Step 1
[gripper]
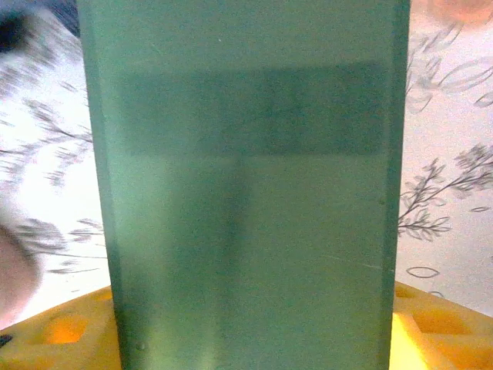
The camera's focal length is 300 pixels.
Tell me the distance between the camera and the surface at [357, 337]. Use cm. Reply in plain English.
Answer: From where the picture was taken, the surface at [357, 337] is about 6.0 cm away.
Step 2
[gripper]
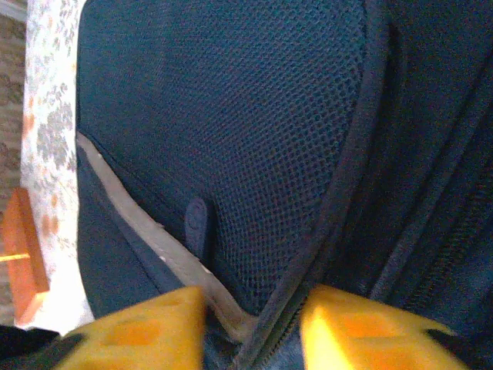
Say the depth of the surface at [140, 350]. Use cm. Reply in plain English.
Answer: From the viewpoint of this photo, the surface at [140, 350] is 5.8 cm away.
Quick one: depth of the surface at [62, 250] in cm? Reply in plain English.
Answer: The estimated depth of the surface at [62, 250] from the camera is 44.6 cm.
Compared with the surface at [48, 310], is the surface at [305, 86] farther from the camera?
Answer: No
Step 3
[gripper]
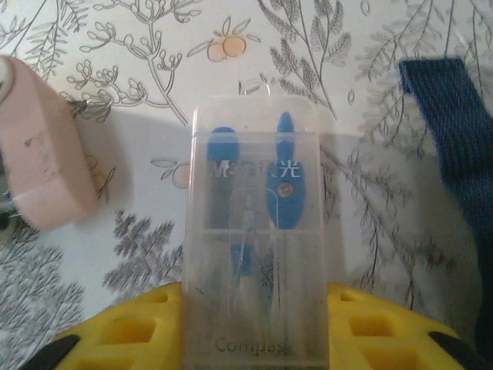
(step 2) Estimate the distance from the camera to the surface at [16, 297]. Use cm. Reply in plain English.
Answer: Along the camera's viewing axis, the surface at [16, 297] is 51.8 cm out.
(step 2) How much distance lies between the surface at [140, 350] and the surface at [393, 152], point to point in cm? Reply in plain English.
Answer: Taking depth into account, the surface at [140, 350] and the surface at [393, 152] are 8.3 cm apart.
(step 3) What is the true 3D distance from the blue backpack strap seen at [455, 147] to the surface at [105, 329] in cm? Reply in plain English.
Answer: Between the blue backpack strap seen at [455, 147] and the surface at [105, 329], the distance is 11.9 cm.
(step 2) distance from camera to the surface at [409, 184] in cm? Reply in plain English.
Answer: Seen from the camera, the surface at [409, 184] lies at a depth of 9.0 cm.
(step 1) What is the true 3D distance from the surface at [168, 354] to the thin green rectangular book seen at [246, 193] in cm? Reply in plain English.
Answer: The distance from the surface at [168, 354] to the thin green rectangular book seen at [246, 193] is 4.0 cm.
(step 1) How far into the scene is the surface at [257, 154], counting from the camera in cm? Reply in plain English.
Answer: Along the camera's viewing axis, the surface at [257, 154] is 5.6 cm out.
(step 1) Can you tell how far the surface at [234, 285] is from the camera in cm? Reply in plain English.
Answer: Seen from the camera, the surface at [234, 285] lies at a depth of 6.1 cm.
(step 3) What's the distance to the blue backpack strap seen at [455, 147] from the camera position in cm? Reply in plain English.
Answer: The distance from the camera to the blue backpack strap seen at [455, 147] comes out to 10.4 cm.
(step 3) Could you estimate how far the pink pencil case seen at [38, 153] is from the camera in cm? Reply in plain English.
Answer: Seen from the camera, the pink pencil case seen at [38, 153] lies at a depth of 9.2 cm.
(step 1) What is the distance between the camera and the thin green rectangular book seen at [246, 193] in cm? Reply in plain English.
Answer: The distance from the camera to the thin green rectangular book seen at [246, 193] is 5.7 cm.
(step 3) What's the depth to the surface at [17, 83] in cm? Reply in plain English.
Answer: From the lens, the surface at [17, 83] is about 9.9 cm away.
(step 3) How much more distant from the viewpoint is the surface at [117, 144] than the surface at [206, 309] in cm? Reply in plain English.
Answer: From the viewpoint, the surface at [117, 144] is farther than the surface at [206, 309] by approximately 4.0 cm.
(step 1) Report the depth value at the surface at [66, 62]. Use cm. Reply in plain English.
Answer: Relative to the camera, the surface at [66, 62] sits at a depth of 13.4 cm.
